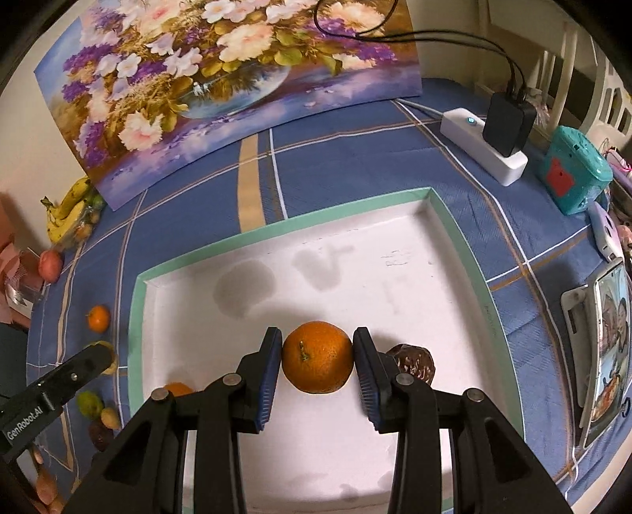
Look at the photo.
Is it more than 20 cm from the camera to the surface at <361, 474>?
no
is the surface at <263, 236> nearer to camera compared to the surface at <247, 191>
yes
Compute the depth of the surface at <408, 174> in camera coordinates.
approx. 22.1 cm
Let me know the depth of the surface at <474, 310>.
approx. 14.8 cm
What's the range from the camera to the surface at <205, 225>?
approx. 24.2 cm
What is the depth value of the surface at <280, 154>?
approx. 26.9 cm
